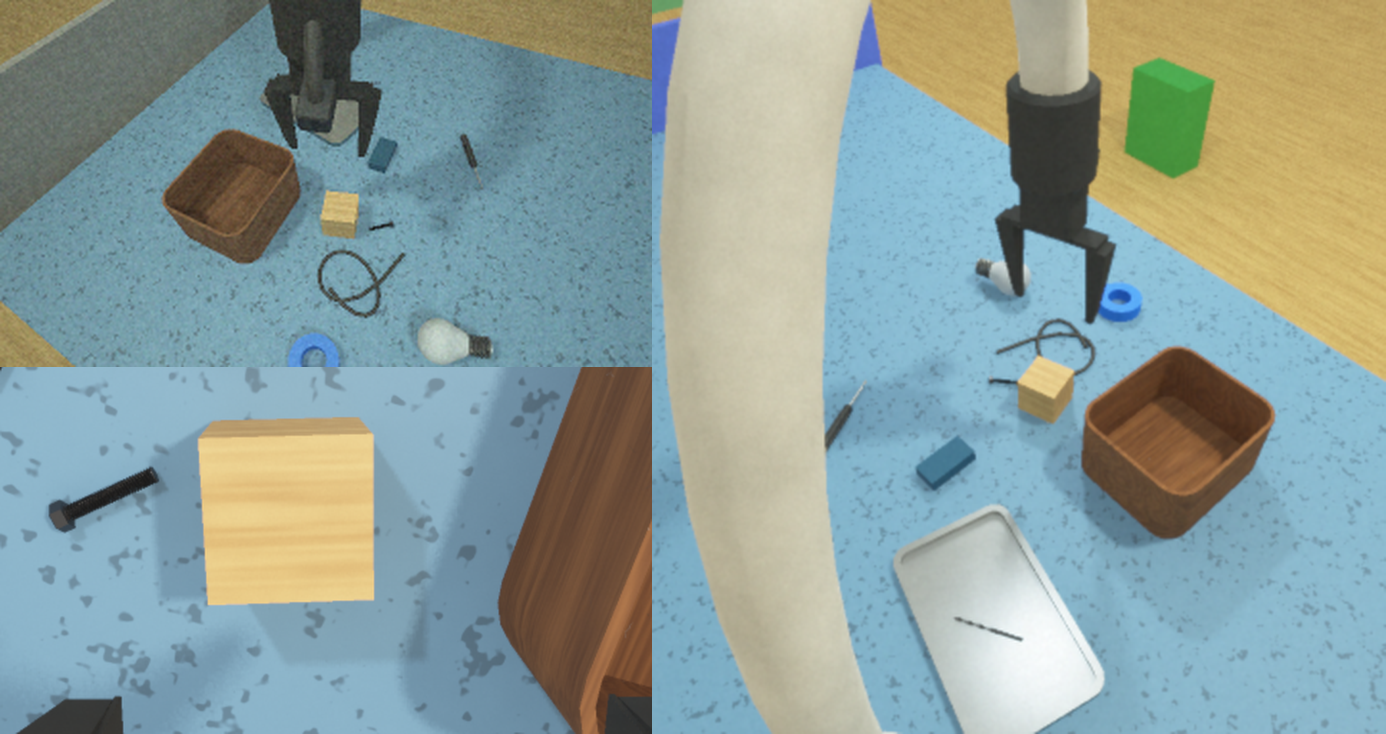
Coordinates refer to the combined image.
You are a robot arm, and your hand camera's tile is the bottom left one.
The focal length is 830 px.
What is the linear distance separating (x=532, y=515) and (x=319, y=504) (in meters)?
0.087

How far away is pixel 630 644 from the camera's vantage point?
0.301 m

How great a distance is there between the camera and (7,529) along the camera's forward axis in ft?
0.929

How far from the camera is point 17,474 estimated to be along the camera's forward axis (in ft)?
0.914

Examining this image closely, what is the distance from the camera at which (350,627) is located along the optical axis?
11.73 inches

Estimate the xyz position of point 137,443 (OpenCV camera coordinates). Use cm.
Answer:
(-6.3, -3.6, 27.8)

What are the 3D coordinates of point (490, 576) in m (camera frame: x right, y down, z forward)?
(0.059, 0.009, 0.295)

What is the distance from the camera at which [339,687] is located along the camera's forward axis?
0.304 m

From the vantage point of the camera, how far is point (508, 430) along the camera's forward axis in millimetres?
283

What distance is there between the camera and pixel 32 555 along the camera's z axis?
0.938 ft

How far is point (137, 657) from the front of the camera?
0.974 feet

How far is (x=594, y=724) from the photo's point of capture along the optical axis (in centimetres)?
21.6

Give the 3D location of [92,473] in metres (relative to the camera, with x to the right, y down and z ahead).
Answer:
(-0.079, -0.026, 0.280)
